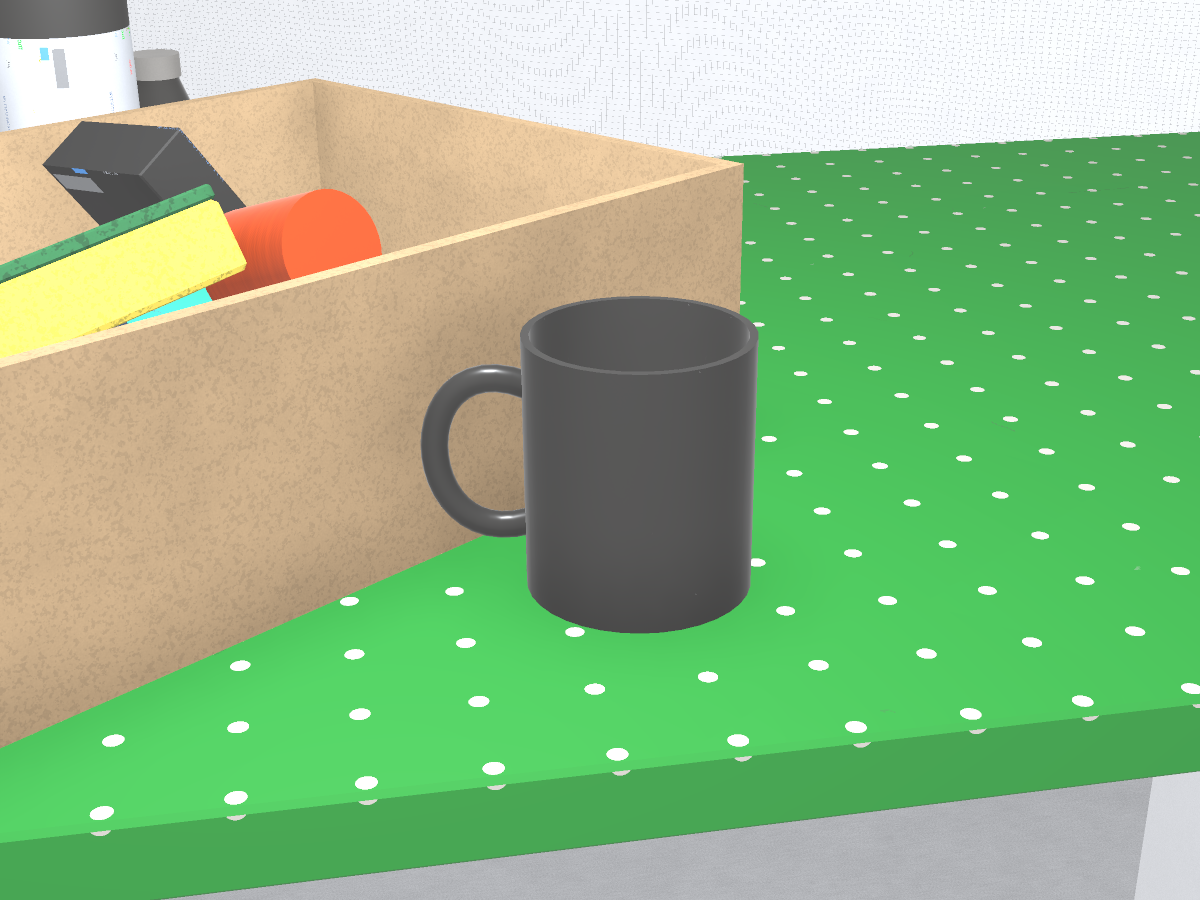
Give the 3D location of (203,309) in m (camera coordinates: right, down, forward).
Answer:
(-0.126, -0.045, 0.511)

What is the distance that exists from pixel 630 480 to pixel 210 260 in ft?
0.627

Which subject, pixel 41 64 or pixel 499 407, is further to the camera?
pixel 41 64

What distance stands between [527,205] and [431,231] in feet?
0.254

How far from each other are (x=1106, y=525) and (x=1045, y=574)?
0.053m

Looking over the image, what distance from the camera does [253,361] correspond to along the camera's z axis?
1.733 feet

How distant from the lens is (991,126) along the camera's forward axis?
3.745 m

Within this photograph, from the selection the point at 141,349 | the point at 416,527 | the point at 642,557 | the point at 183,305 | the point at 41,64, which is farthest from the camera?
the point at 41,64

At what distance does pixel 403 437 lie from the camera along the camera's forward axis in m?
0.586

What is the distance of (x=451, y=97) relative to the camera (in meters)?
4.257

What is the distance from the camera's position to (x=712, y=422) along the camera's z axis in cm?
53.7

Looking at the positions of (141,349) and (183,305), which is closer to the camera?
(141,349)

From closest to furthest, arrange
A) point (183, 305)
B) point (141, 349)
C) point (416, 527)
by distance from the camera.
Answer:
point (141, 349) → point (416, 527) → point (183, 305)

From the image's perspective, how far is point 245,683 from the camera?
53.2cm

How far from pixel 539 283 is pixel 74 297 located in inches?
6.70

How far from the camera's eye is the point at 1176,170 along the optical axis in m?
1.170

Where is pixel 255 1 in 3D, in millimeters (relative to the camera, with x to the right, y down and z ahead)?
(-936, -1219, 4378)

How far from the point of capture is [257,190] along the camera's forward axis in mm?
862

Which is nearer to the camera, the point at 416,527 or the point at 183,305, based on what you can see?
the point at 416,527

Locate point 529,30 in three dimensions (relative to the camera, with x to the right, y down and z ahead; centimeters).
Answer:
(-17.9, -106.8, 410.1)

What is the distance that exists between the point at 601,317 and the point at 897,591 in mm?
148

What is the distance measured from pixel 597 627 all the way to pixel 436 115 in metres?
0.344

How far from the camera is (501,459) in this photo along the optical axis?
0.627 metres
